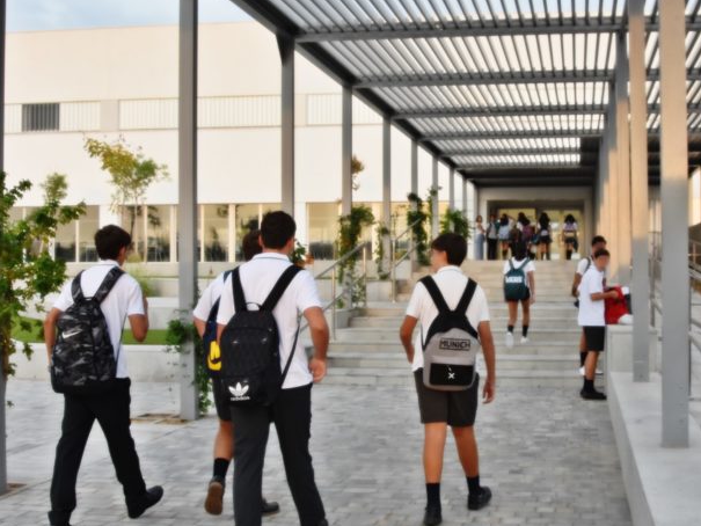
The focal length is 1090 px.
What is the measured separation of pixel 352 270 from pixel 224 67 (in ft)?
61.9

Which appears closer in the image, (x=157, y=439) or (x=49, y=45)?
(x=157, y=439)

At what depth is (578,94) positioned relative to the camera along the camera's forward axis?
17.6 m

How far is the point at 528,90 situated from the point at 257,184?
16.1m

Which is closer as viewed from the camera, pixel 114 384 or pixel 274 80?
pixel 114 384

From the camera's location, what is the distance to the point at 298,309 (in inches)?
195

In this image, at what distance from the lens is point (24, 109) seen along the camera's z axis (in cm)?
3423

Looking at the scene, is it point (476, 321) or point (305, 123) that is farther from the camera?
point (305, 123)

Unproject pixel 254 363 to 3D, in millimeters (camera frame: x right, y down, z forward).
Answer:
(-422, 439, 4796)

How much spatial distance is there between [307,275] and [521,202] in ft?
99.4

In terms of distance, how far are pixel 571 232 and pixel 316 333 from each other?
20.4 m

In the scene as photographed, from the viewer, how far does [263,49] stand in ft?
106

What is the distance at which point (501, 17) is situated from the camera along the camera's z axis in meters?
12.5

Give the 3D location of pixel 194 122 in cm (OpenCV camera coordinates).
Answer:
(-138, -124, 961)

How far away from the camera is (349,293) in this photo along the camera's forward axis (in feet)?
50.1

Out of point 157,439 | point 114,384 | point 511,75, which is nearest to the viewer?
point 114,384

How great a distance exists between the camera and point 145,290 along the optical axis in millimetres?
20302

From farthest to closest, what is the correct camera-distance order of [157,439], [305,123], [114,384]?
[305,123] → [157,439] → [114,384]

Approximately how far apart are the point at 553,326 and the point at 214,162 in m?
19.6

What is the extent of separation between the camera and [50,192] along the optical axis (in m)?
24.8

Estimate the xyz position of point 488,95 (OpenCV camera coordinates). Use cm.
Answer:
(224, -273, 1770)

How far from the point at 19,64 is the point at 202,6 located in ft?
19.8

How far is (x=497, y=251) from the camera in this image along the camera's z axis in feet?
101
